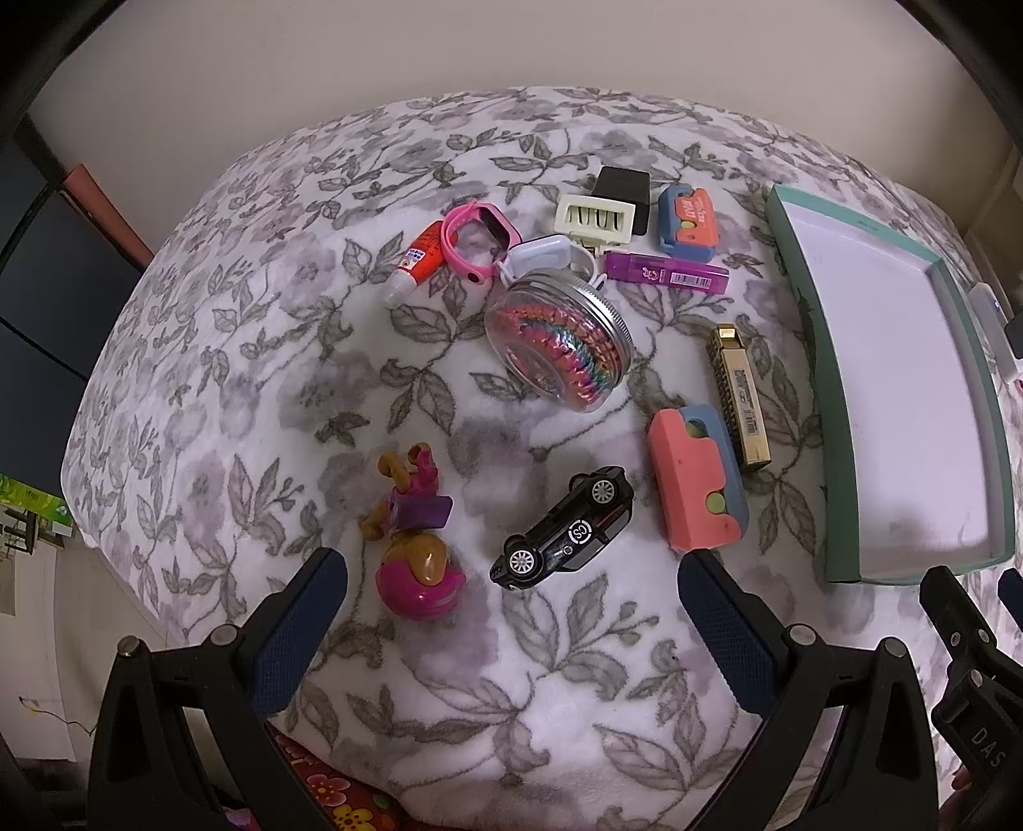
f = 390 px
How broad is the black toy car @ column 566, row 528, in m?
0.028 m.
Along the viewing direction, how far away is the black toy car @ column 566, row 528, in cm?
15.8 cm.
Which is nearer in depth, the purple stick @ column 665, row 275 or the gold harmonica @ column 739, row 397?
The gold harmonica.
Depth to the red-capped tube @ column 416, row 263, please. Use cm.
24.1 cm.
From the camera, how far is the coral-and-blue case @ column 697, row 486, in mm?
166 mm.
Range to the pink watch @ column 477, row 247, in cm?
26.0 cm.
